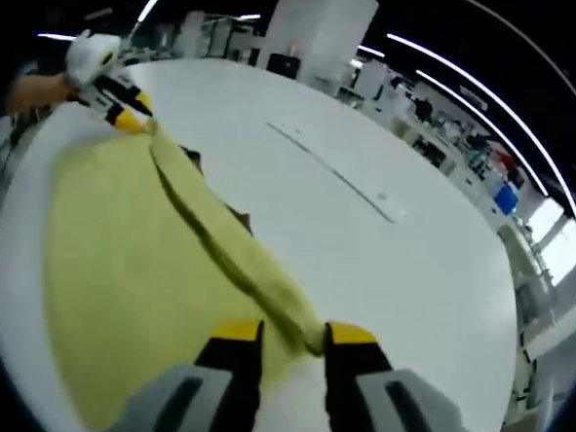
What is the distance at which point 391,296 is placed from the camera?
6.77 inches

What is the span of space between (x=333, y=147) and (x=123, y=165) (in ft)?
1.151

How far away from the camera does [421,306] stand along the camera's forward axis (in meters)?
0.172

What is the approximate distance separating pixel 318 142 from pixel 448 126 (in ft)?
17.618

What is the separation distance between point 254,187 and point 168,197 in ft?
0.310

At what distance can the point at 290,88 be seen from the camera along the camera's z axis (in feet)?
2.427

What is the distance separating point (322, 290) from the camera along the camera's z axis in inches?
6.26

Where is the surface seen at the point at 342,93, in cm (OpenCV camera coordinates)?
(73.2, -167.5, 237.2)

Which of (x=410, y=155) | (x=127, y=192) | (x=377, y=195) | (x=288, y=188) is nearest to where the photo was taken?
(x=127, y=192)

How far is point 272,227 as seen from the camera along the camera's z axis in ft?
0.630

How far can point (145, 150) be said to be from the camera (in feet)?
0.696

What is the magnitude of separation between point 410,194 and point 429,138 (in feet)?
6.008

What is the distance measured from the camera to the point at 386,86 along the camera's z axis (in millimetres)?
1685

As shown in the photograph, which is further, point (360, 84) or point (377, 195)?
point (360, 84)

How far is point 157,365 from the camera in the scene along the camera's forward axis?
0.262ft

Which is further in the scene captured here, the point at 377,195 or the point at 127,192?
the point at 377,195

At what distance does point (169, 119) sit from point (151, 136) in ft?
0.287

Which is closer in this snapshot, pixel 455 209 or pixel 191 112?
pixel 191 112

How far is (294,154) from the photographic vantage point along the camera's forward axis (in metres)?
0.307

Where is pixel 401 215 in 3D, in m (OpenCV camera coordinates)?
(0.171, -0.002, 0.278)

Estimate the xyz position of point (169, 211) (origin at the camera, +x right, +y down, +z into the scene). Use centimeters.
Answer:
(-10.7, -0.5, 16.3)

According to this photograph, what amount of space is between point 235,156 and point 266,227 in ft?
0.409

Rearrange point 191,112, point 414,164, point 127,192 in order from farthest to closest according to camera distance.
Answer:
point 414,164 → point 191,112 → point 127,192
